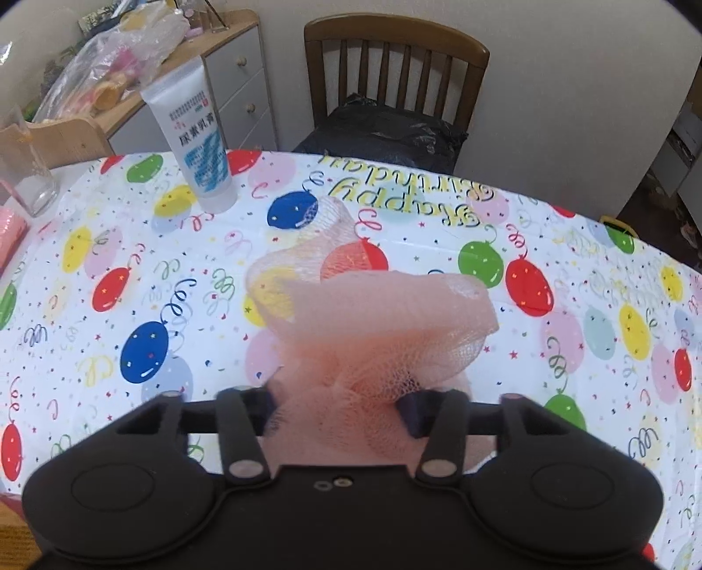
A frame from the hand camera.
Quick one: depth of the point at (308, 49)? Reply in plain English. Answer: Looking through the camera, the point at (308, 49) is about 62.0 cm away.
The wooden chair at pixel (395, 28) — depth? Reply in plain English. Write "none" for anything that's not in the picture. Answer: From where the picture was taken, the wooden chair at pixel (395, 28) is about 54.9 cm away.
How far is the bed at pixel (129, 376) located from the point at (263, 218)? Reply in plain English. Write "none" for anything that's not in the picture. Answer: none
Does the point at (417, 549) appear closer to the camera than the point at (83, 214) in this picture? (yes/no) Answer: Yes.
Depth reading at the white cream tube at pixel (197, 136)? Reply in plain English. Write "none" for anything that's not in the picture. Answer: The depth of the white cream tube at pixel (197, 136) is 18.0 cm.
